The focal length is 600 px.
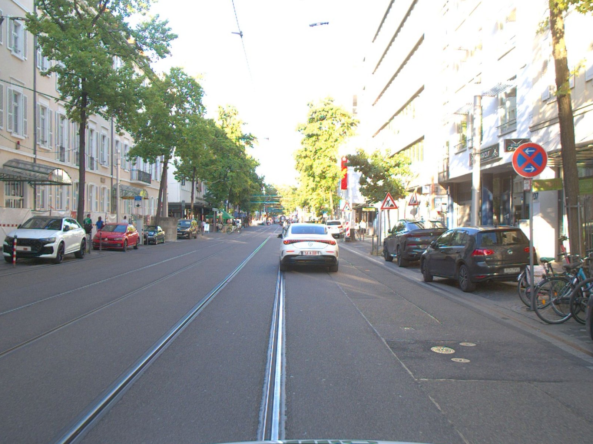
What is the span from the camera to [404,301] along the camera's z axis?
11.5 meters

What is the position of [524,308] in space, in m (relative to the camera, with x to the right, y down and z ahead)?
(4.03, 1.46, 10.58)

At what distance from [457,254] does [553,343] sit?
21.7ft

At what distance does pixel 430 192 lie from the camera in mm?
36498

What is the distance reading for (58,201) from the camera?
122 feet

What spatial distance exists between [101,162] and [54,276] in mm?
30968

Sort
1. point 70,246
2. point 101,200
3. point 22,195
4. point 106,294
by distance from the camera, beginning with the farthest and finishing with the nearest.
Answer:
point 101,200, point 22,195, point 70,246, point 106,294

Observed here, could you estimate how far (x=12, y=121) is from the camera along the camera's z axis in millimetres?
30853

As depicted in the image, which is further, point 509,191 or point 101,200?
point 101,200

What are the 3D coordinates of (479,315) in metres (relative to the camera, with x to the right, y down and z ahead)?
(3.05, 1.49, 9.96)

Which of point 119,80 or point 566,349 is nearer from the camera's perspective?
point 566,349

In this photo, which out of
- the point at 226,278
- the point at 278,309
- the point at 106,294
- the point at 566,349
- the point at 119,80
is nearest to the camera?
the point at 566,349

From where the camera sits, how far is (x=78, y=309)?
10287 mm

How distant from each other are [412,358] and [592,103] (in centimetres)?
1341

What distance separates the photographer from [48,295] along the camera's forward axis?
1237 cm

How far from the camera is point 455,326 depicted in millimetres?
8859

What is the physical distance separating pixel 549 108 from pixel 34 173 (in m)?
23.9

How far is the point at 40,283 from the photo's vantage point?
1462 centimetres

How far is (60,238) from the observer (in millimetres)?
22677

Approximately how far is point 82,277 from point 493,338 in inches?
456

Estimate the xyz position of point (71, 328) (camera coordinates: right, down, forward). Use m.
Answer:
(-3.23, 1.46, 8.63)

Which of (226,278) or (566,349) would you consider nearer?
(566,349)

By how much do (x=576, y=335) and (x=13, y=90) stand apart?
30439mm
